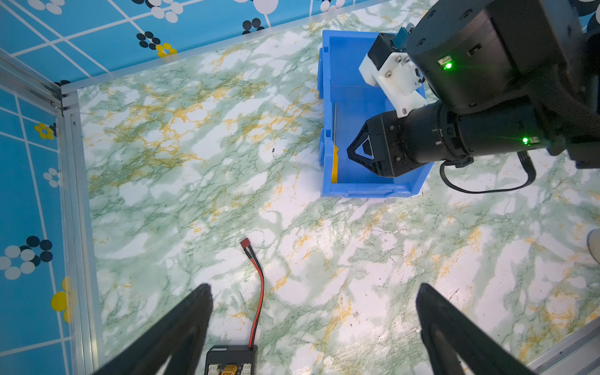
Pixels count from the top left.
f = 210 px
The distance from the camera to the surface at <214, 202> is 0.37 m.
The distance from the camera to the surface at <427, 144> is 0.21 m.
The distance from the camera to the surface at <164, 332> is 0.07 m.
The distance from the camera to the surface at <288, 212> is 0.37 m.
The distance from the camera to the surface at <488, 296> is 0.35 m.
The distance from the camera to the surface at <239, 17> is 0.45 m.
